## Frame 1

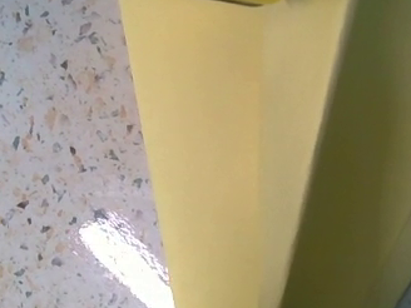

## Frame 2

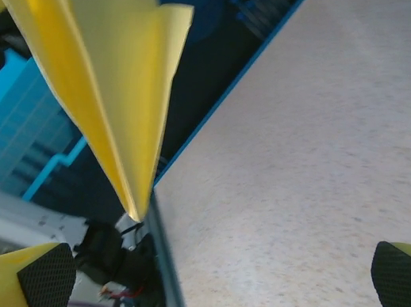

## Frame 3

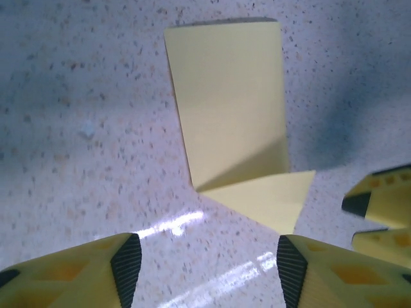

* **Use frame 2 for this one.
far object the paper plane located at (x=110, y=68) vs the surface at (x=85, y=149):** The surface at (x=85, y=149)
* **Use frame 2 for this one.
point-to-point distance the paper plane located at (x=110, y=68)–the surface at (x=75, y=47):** 1.4 centimeters
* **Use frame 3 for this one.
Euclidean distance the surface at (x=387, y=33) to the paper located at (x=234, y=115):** 23.8 centimeters
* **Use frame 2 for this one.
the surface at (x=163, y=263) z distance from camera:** 57.6 centimeters
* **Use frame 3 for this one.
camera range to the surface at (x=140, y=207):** 15.3 centimeters
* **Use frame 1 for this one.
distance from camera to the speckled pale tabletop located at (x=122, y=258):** 11.0 centimeters
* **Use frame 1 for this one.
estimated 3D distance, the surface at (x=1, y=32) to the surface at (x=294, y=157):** 8.4 centimeters
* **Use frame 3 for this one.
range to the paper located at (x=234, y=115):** 18.0 centimeters
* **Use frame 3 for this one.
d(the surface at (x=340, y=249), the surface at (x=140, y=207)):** 11.2 centimeters
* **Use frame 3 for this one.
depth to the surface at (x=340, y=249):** 7.4 centimeters
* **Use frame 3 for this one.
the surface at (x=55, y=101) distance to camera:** 11.9 centimeters
